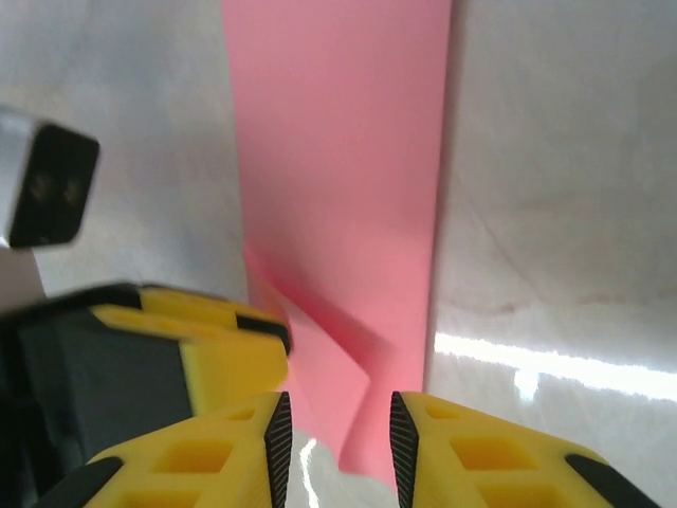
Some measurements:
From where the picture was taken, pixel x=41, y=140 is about 0.13 meters away.
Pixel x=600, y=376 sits 0.11 meters from the camera.
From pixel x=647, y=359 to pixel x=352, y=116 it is 0.11 meters.
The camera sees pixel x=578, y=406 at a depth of 0.12 meters.
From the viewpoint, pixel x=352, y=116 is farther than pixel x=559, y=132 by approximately 0.04 meters.
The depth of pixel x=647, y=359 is 0.10 meters.
